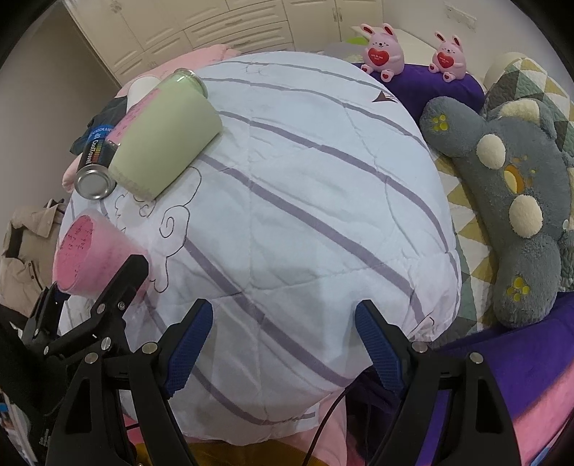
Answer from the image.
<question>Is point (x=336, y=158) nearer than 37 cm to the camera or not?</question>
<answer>yes</answer>
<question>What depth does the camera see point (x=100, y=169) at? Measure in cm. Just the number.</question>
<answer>19.8</answer>
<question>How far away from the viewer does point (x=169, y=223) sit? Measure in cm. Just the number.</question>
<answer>17.4</answer>
